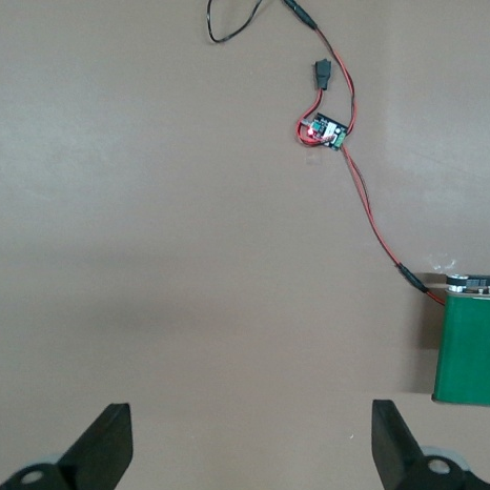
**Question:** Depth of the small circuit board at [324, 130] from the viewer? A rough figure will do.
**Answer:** Depth: 56 centimetres.

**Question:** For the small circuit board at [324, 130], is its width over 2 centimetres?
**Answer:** Yes

